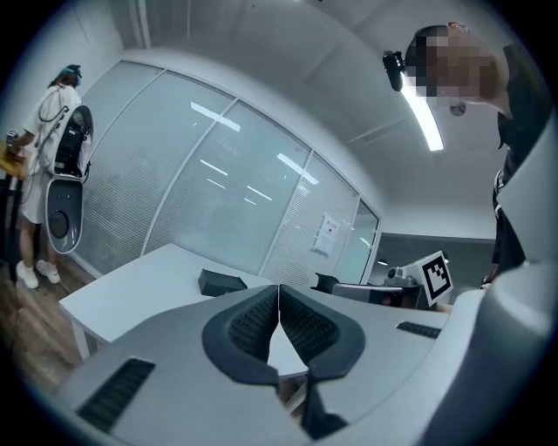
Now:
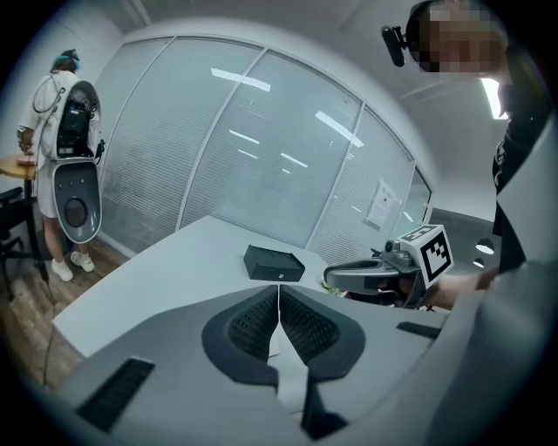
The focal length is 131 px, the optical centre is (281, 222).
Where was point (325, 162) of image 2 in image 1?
[275, 200]
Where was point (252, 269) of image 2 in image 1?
[202, 288]
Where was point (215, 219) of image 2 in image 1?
[178, 247]
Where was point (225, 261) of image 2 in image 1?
[183, 279]
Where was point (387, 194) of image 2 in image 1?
[332, 225]
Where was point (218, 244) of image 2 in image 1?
[179, 266]
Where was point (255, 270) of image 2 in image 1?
[204, 288]
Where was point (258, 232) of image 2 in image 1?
[215, 258]
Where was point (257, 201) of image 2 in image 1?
[215, 232]
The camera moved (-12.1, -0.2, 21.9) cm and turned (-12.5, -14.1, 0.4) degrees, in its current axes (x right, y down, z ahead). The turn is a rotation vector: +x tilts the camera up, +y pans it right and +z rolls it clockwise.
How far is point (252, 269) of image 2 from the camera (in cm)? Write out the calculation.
Match in image 1: (202, 288)
Lens distortion: too large to triangulate
Depth ≈ 48.7 cm
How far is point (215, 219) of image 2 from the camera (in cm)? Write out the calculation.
Match in image 1: (178, 247)
Lens distortion: too large to triangulate
Depth ≈ 98.2 cm
